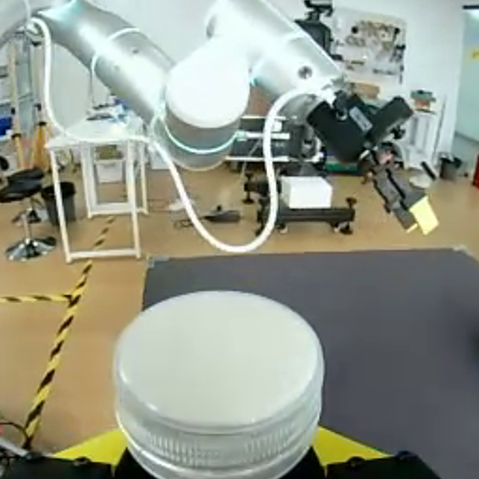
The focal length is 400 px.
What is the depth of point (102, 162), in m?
3.203
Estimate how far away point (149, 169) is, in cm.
369.5
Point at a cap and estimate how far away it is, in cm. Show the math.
Position in the image: (218, 378)
Edge pixels: (117, 393), (322, 393)
Size in the image = 322 − 117 = 205 px
Physical size ≈ 4.0 cm
Depth = focal length × physical size ÷ size in the image = 400 × 4.0 ÷ 205 = 7.8 cm
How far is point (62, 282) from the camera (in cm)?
201.4
